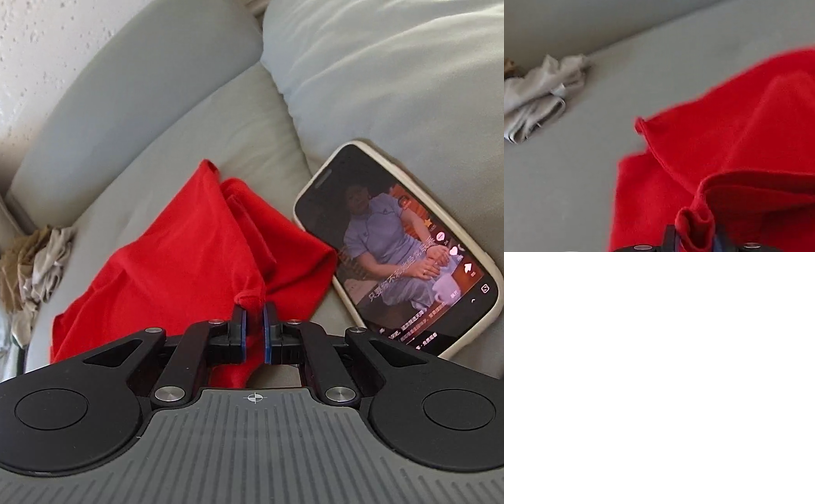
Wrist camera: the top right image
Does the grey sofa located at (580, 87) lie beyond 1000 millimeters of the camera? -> Nope
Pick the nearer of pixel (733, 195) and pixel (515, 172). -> Pixel (733, 195)
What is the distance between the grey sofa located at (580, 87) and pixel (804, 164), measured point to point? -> ~397 millimeters
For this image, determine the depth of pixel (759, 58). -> ~402 millimeters
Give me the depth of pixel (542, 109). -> ~495 millimeters
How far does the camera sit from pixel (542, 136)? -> ~461 millimeters
